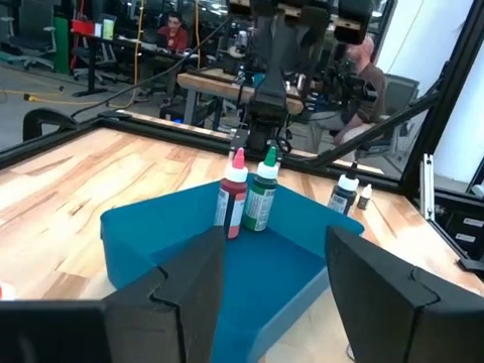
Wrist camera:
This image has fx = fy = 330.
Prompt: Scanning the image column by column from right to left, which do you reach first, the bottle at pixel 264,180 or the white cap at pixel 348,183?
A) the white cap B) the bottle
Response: A)

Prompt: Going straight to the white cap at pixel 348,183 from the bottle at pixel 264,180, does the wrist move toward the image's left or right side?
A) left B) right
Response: B)

